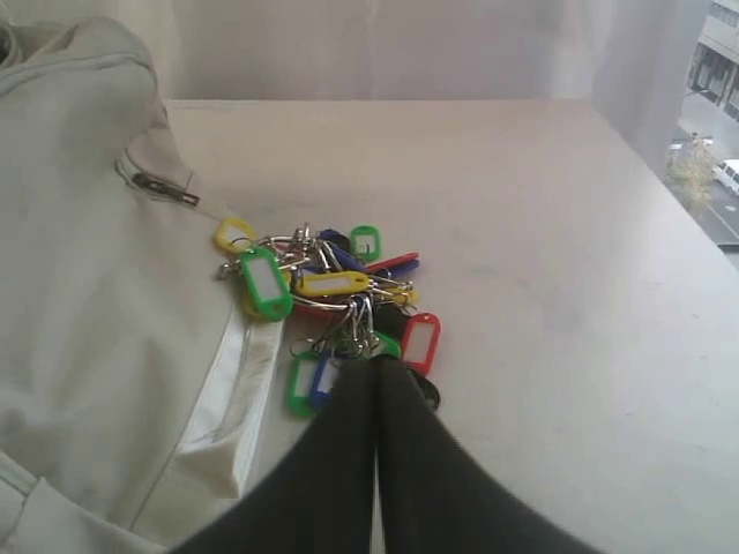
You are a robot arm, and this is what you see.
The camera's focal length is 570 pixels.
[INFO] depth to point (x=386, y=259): 43 centimetres.
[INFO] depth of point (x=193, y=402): 27 centimetres.
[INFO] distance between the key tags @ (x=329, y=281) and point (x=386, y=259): 8 centimetres.
